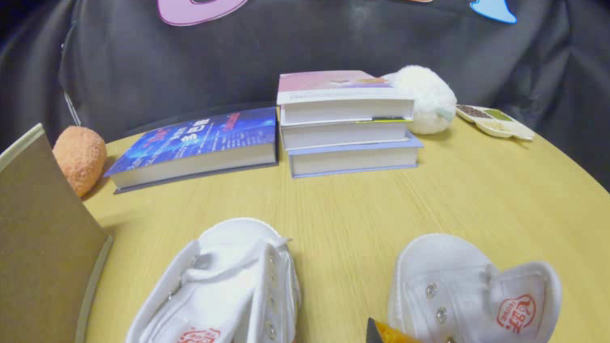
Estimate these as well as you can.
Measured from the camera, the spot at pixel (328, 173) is 33 cm away.
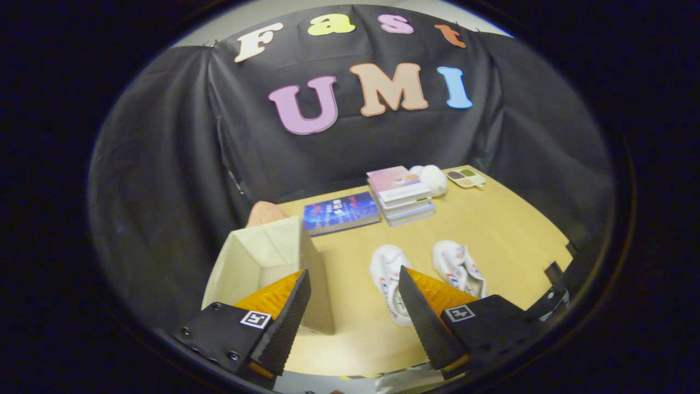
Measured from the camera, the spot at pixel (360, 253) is 49 cm away.
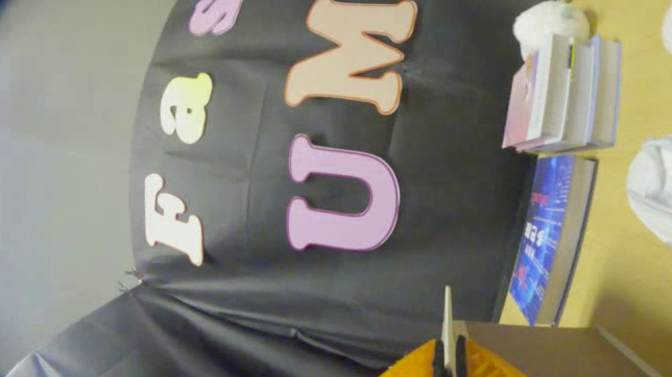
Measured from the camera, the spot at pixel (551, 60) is 35 cm away.
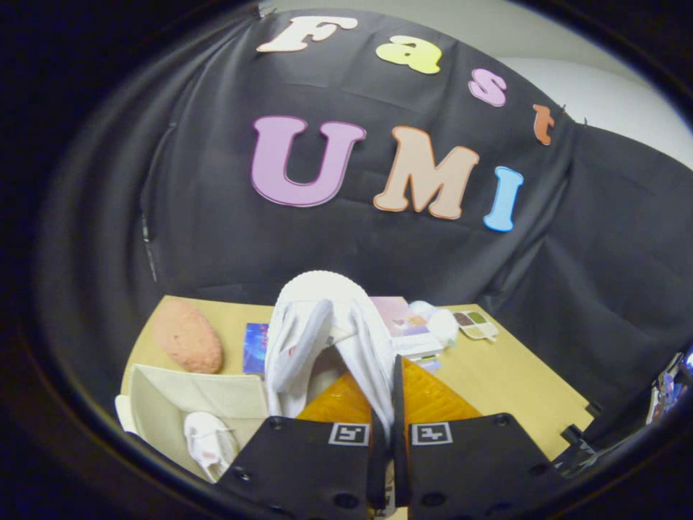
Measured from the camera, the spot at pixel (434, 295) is 91 cm away.
